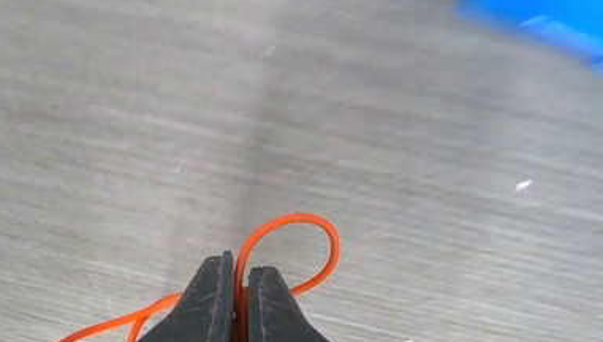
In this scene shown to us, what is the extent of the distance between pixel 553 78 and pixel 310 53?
0.077 m

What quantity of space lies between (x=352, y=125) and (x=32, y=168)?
111 millimetres

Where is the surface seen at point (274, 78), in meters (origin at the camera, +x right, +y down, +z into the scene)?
(-0.009, -0.030, 0.226)

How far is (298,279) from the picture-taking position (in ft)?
0.767

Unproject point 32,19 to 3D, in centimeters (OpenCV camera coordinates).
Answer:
(-9.1, -5.1, 22.6)

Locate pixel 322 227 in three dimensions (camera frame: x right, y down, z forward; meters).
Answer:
(0.006, 0.019, 0.231)

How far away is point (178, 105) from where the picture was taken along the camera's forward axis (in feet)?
0.748

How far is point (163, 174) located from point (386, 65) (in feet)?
0.270

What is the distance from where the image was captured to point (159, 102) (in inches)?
8.98

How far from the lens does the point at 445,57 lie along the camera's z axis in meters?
0.224

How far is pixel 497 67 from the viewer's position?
0.223 meters

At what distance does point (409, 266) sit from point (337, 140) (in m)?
0.049

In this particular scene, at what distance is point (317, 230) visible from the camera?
232 millimetres

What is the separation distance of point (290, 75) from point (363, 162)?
3.7cm

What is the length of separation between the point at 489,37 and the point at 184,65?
0.098 meters

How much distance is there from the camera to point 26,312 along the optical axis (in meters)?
0.239

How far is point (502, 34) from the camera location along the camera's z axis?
0.729 feet

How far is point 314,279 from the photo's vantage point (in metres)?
0.233
